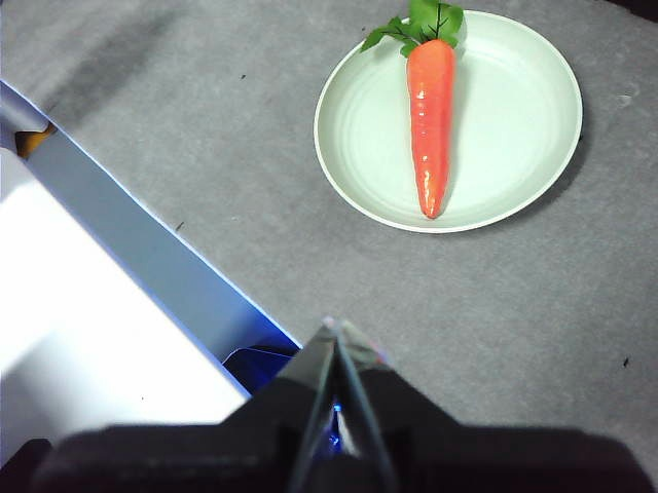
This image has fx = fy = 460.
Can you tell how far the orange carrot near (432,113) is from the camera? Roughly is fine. 0.35 meters
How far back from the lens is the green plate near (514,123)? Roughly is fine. 0.36 meters
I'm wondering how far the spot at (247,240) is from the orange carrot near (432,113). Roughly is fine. 0.18 meters
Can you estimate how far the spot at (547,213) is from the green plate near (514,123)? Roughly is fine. 0.08 meters
